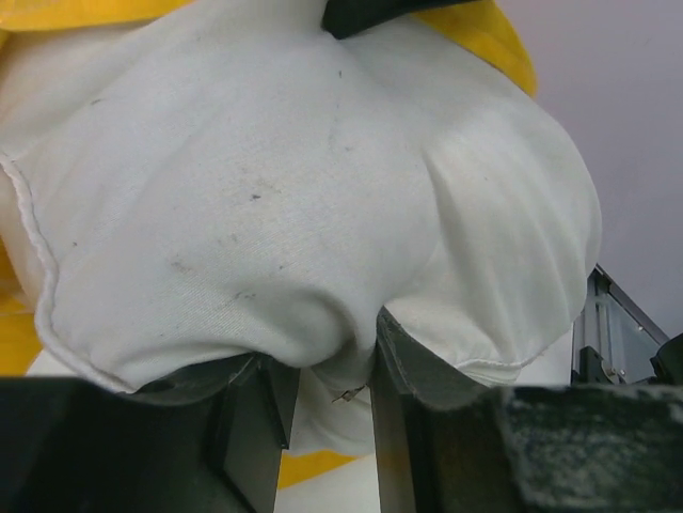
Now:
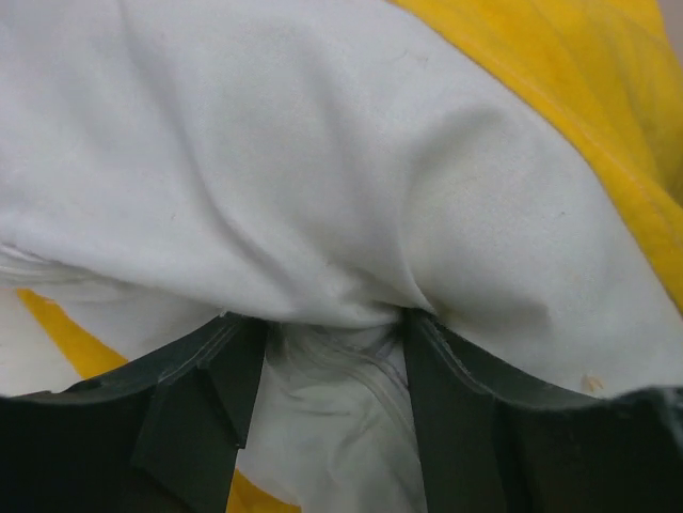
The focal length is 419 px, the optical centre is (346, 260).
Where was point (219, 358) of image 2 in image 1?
on the gripper
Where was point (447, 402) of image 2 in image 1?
on the gripper
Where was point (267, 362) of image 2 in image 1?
moved
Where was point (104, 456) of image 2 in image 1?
on the gripper
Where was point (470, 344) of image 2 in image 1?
on the gripper
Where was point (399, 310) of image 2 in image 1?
moved
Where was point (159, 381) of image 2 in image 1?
on the gripper
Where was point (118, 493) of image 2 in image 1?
on the gripper
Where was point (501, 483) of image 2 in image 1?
on the gripper
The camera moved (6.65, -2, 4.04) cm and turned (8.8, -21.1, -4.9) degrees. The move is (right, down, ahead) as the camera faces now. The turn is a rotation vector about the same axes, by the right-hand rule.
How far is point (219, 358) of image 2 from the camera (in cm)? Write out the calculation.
In image 1: it moves with the camera, so can't triangulate
Depth ≈ 9.9 cm
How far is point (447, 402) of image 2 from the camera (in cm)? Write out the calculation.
In image 1: it moves with the camera, so can't triangulate
Depth ≈ 8.5 cm
